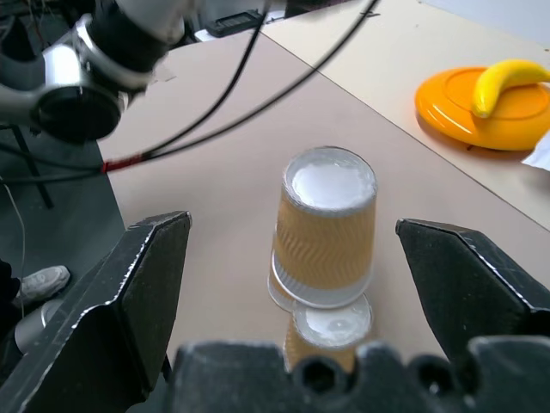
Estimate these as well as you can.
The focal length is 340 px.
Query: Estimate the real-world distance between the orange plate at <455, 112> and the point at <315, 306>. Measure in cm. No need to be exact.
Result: 36 centimeters
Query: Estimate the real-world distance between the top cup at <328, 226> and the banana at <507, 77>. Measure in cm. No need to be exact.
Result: 41 centimeters
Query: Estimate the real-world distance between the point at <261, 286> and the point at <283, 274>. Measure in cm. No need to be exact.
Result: 11 centimeters
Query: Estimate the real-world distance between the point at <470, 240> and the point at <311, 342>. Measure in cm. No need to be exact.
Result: 16 centimeters
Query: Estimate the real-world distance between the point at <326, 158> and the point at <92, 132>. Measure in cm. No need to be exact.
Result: 21 centimeters
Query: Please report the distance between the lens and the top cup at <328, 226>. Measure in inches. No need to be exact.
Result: 7 inches
